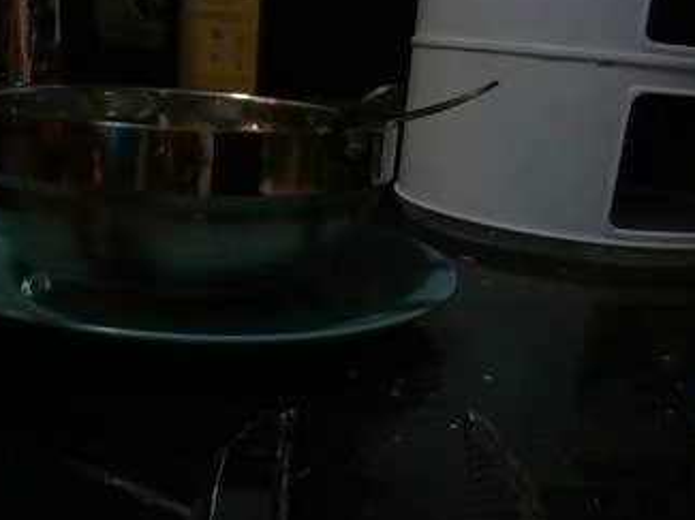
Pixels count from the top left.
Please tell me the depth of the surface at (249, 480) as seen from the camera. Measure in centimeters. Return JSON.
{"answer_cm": 8.8}
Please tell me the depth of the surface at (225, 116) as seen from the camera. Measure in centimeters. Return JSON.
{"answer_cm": 38.7}
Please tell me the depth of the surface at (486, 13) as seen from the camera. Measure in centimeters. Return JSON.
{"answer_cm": 49.6}
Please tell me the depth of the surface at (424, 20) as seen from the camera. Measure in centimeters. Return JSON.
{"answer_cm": 54.5}
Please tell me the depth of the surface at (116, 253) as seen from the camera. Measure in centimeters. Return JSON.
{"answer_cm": 28.0}
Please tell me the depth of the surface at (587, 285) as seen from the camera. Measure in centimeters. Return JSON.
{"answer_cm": 42.0}
